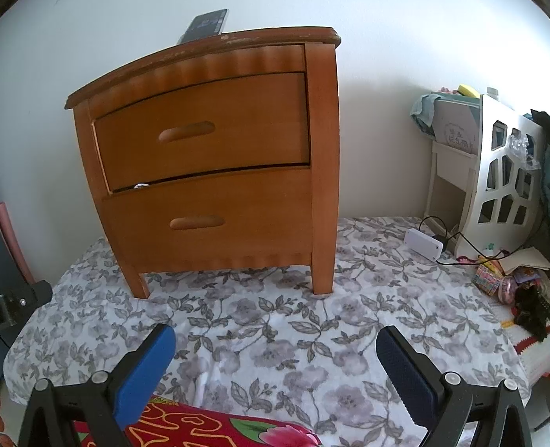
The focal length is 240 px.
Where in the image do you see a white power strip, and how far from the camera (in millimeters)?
[425, 243], 555 millimeters

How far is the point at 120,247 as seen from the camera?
43.9cm

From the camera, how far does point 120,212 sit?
399 mm

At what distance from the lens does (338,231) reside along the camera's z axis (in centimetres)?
70.9

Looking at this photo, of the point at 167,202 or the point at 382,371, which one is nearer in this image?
the point at 382,371

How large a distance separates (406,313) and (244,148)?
42.9 centimetres

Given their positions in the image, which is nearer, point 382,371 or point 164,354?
point 164,354

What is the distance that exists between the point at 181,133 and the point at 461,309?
64.7 centimetres

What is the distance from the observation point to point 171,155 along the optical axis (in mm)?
372

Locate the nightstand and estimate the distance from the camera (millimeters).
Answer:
(207,155), 373 millimeters

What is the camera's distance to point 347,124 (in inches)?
27.07

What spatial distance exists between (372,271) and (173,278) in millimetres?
494

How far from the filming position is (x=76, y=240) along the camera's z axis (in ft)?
2.92

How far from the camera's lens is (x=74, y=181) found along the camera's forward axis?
2.502ft

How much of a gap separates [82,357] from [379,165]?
38.78 inches

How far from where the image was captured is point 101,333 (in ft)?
1.31

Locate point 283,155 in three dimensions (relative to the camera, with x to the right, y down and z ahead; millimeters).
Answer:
(14, -108, 374)

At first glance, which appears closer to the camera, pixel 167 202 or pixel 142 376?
pixel 142 376

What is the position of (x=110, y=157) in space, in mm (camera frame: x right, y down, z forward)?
(-305, -135, 365)

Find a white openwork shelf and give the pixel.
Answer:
[505,183]
